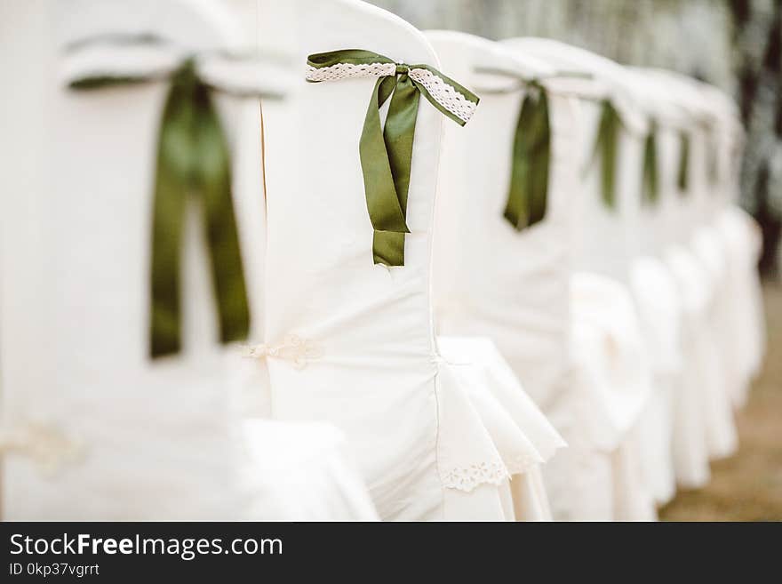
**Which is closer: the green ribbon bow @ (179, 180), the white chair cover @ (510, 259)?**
The green ribbon bow.

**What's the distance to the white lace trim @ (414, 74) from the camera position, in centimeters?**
About 205.2 cm.

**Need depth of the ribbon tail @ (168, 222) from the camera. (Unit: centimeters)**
About 154.0 cm.

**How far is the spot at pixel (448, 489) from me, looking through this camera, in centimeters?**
About 217.1 cm.

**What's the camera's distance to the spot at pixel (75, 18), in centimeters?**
About 153.6 cm.

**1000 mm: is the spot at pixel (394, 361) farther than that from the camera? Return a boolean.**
True

